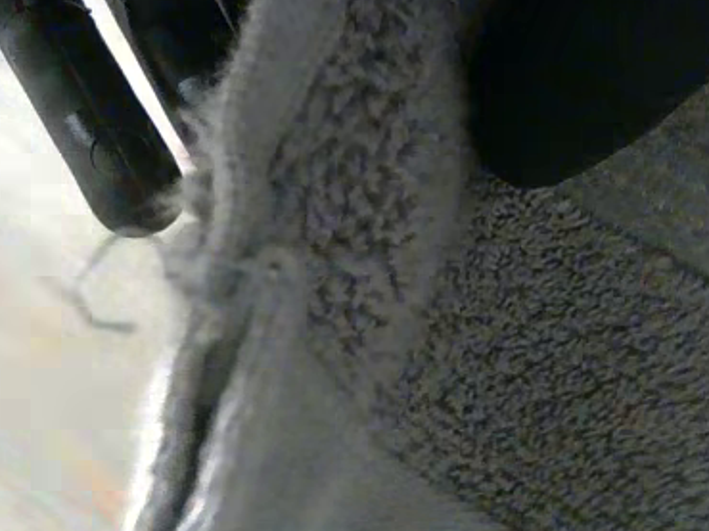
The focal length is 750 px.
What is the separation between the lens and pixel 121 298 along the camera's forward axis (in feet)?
1.920

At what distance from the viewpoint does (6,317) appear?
600 mm

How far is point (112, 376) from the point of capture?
0.565 metres

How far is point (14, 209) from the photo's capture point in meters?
0.633

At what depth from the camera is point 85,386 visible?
567 millimetres

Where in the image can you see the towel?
(627, 388)

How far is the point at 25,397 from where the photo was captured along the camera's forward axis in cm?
57.4

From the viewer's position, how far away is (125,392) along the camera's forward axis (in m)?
0.559
